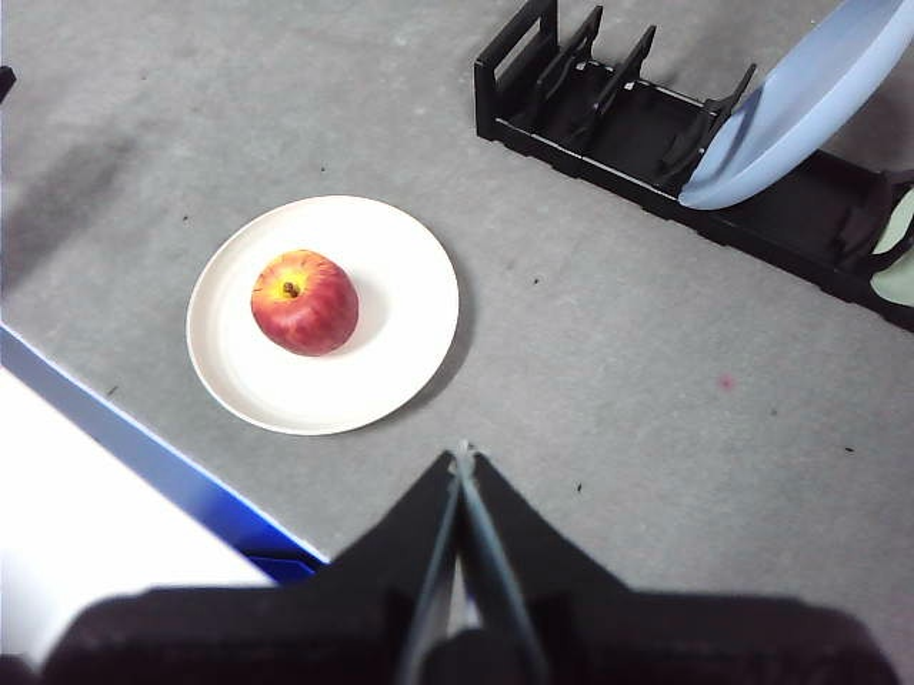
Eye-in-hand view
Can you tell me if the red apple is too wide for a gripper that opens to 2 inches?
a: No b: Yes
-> b
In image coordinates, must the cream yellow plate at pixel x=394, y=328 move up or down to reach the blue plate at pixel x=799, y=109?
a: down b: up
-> b
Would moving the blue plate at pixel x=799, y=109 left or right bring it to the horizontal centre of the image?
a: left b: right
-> a
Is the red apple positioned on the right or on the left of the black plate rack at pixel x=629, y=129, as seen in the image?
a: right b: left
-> b
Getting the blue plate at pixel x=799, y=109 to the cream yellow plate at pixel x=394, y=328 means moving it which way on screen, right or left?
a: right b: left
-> b
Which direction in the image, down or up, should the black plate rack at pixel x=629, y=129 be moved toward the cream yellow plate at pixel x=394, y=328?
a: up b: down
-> b
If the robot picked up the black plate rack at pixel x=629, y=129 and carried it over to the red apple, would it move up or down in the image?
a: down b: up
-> a
